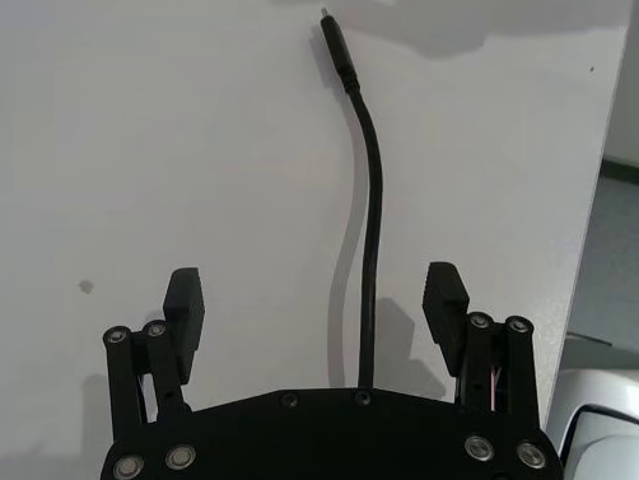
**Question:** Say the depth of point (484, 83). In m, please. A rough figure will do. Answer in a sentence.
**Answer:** It's roughly 0.25 meters from the lens.

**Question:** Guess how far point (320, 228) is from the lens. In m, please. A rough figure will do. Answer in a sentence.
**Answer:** Point (320, 228) sits about 0.22 meters away.

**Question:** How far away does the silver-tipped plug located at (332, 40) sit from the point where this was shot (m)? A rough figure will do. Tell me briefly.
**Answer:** 0.25 meters, roughly.

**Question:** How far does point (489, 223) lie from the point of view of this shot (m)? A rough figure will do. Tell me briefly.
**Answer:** Somewhere near 0.22 meters.

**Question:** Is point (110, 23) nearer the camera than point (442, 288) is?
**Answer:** no

